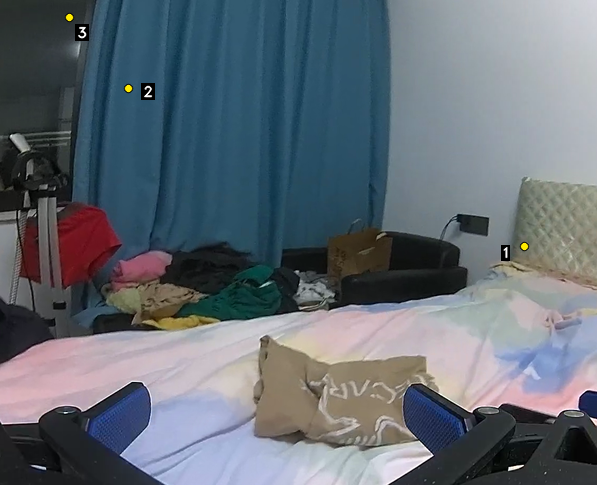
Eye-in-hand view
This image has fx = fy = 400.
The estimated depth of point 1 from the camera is 1.52 m.
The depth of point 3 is 1.65 m.
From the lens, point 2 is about 1.67 m away.
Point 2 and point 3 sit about 0.67 m from each other.
